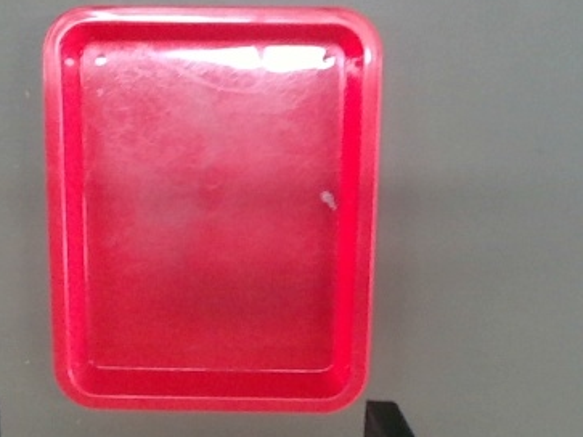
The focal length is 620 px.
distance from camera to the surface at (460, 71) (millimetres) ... 522
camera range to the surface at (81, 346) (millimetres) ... 530
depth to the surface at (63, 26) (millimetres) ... 459
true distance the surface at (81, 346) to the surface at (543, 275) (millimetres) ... 405
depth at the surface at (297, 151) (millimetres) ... 521
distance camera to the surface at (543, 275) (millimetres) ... 562
